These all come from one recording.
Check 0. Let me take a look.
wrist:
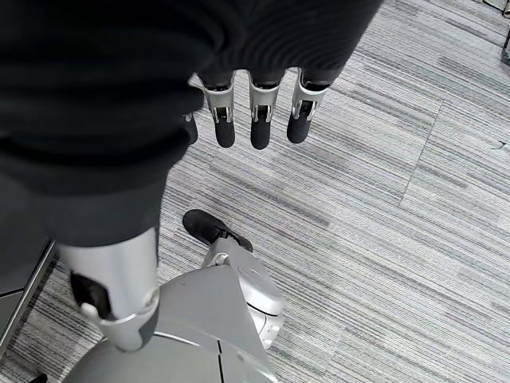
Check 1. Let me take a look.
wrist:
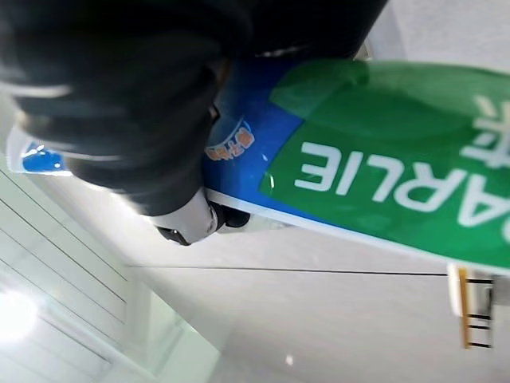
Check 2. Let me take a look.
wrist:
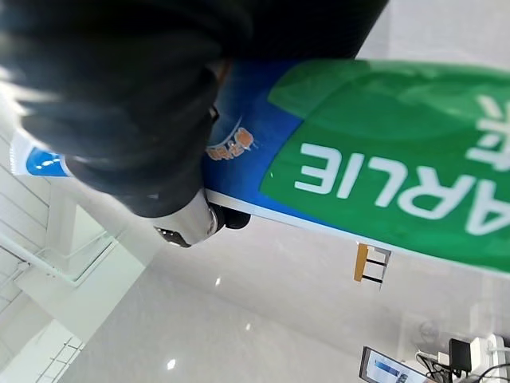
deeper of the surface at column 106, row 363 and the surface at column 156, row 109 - the surface at column 106, row 363
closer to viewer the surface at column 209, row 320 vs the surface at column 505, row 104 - the surface at column 505, row 104
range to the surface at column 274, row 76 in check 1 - 10.1 cm
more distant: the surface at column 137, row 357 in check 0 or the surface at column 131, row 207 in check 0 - the surface at column 137, row 357 in check 0
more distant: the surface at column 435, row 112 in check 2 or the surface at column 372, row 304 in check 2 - the surface at column 372, row 304 in check 2
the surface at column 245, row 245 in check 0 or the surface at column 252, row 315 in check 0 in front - the surface at column 252, row 315 in check 0
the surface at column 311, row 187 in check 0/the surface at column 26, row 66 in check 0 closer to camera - the surface at column 26, row 66 in check 0
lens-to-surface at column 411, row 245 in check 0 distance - 55.6 cm
